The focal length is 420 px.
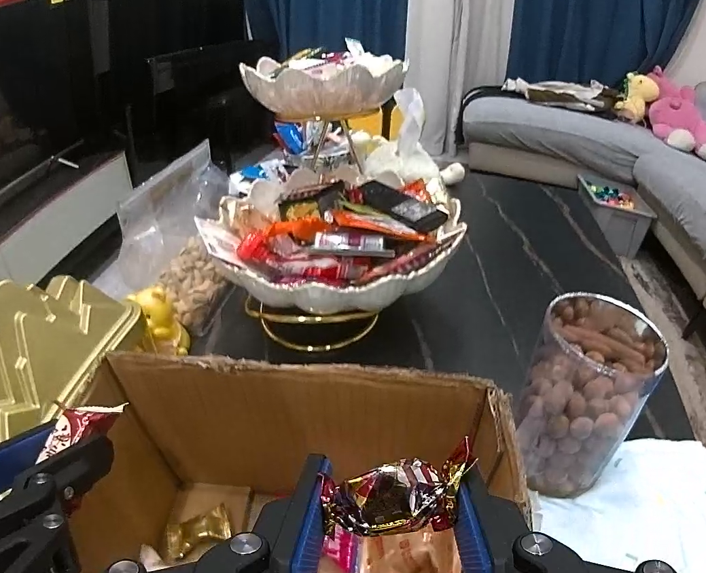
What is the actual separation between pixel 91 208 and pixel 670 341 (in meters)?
1.977

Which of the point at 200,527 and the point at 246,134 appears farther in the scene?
the point at 246,134

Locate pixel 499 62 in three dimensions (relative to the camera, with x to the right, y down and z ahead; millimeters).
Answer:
(805, -1346, 2093)

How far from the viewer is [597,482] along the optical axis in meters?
0.285

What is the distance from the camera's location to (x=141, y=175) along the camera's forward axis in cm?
156.0

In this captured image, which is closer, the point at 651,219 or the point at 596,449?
the point at 596,449

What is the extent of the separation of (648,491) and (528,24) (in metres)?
2.481

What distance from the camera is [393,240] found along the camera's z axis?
1.301 ft

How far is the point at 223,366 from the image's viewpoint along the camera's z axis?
0.710 ft

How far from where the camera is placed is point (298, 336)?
45.8cm

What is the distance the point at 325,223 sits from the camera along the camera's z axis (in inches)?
16.25

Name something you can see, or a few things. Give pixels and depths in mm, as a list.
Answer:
- two-tier snack bowl (330, 244): 395 mm
- dark desk (520, 265): 580 mm
- foil-wrapped candy (393, 495): 95 mm

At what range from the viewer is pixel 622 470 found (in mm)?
289

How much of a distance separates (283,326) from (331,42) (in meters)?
2.224

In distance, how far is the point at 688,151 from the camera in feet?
4.838

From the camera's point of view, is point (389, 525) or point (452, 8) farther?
point (452, 8)

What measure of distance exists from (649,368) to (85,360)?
43.0 cm

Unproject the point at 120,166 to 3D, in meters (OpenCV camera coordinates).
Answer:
(-0.894, -0.491, 1.398)
